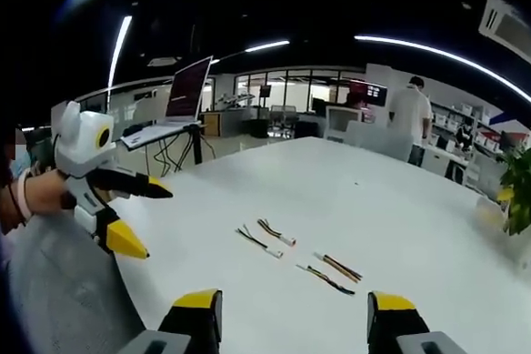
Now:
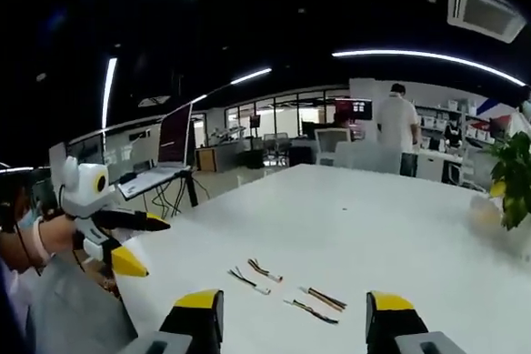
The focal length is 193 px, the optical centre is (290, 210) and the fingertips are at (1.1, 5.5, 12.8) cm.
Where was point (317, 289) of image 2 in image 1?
[332, 257]
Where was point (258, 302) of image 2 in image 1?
[269, 264]
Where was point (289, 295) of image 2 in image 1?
[303, 260]
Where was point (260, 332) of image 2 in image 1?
[271, 298]
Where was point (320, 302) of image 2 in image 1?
[335, 271]
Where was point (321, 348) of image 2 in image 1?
[336, 319]
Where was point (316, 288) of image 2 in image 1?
[332, 256]
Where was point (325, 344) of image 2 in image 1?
[339, 314]
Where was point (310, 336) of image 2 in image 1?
[323, 304]
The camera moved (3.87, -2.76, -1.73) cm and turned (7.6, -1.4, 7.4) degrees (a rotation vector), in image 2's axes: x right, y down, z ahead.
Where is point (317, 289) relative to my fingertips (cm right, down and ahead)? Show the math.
Match in image 1: (332, 257)
Lens distortion: small
Without the rotation = (332, 257) rotated by (-7.6, 1.4, -7.4) degrees = (346, 279)
Parallax in x = 346 - 317 = 29 px
Pixels from centre = 346 - 290 = 56 px
Depth = (focal length × move right - pixels from centre × move ahead) / parallax = (193 × 3.87 - 56 × (-1.73)) / 29 = (746.91 - (-96.88)) / 29 = 843.79 / 29 = 29.1 cm
Right of the camera ≈ 4.4 cm
Down from the camera ≈ 12.7 cm
Offset = (right, down, depth) - fingertips = (4.4, 12.7, 29.1) - (1.1, 5.5, 12.8) = (3.3, 7.2, 16.3) cm
If I closed now, would that point be between the fingertips? no
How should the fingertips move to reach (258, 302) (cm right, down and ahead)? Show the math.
Match in image 1: (269, 264)
Lens distortion: too large to triangulate
Estimated depth ≈ 27.9 cm
Right of the camera ≈ -5.0 cm
Down from the camera ≈ 14.5 cm
Offset = (right, down, depth) - fingertips = (-5.0, 14.5, 27.9) - (1.1, 5.5, 12.8) = (-6.1, 9.0, 15.1) cm
If I closed now, would that point be between the fingertips? no
